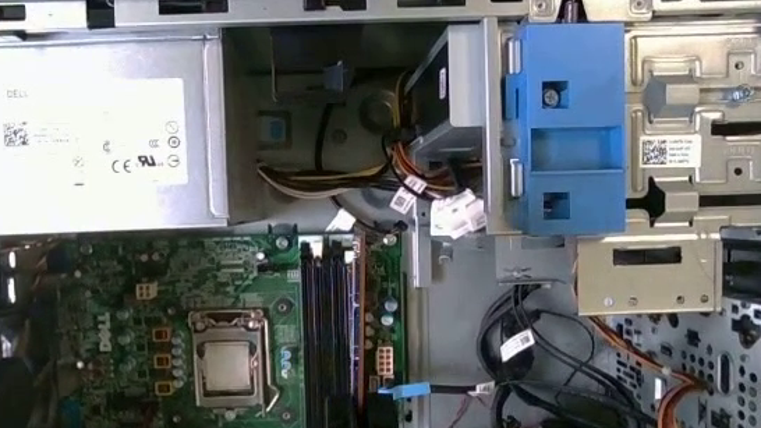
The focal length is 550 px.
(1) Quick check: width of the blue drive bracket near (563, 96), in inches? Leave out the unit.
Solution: 1.6
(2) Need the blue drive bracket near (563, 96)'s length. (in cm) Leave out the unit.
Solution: 8.1
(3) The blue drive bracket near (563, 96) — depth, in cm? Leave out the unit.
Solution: 21.6
